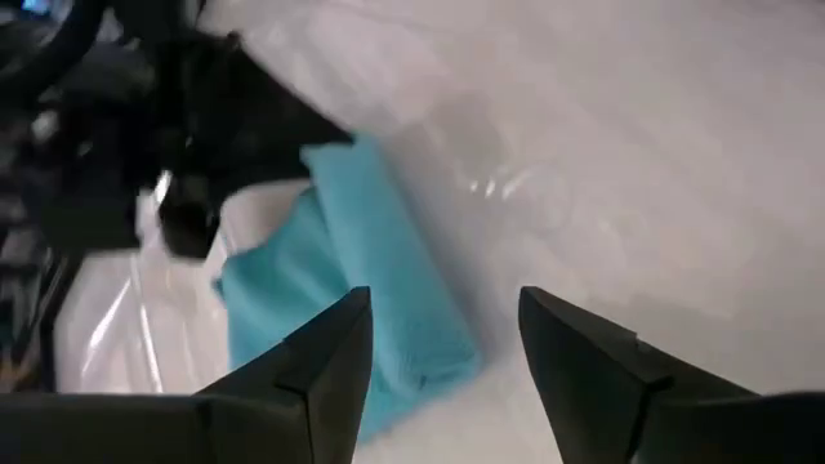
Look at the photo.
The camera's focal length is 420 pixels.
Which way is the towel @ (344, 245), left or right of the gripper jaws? Left.
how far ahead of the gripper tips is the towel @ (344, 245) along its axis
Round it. About 0.11 m.
